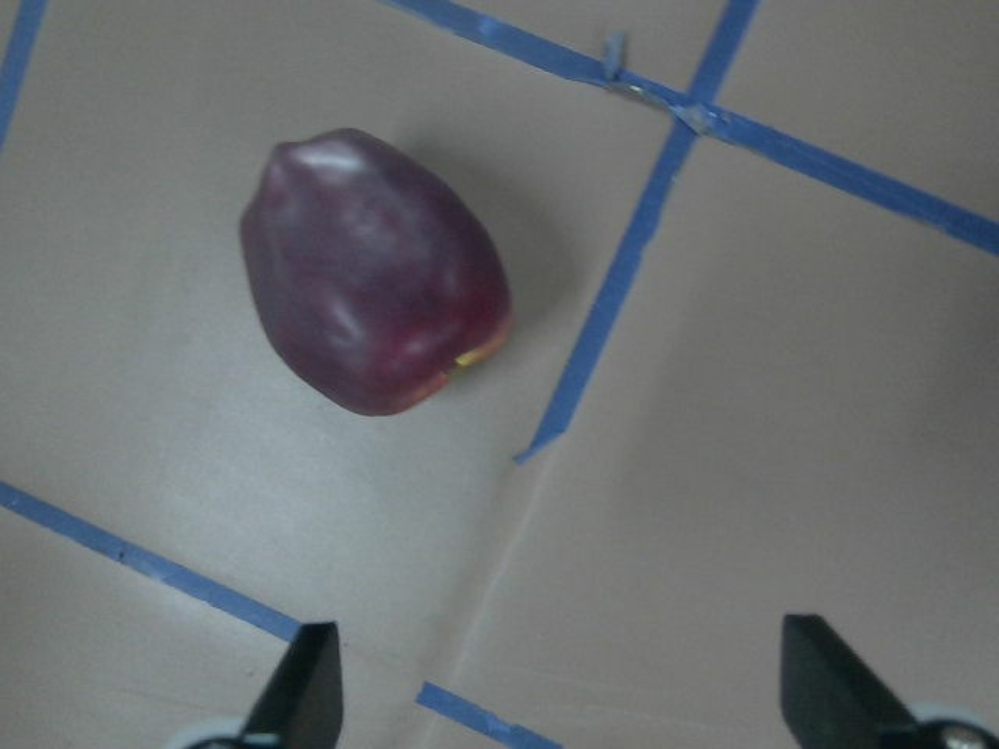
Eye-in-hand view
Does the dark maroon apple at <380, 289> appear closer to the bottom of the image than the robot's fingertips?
No.
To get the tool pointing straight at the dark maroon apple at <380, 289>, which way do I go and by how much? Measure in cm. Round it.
Just 5 cm to the left and 8 cm up.
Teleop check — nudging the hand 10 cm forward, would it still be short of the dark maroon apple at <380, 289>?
No.
